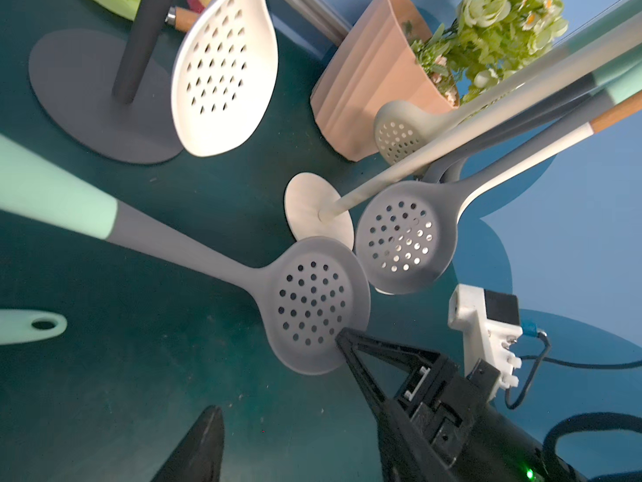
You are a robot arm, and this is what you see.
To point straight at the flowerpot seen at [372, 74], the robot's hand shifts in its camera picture up.
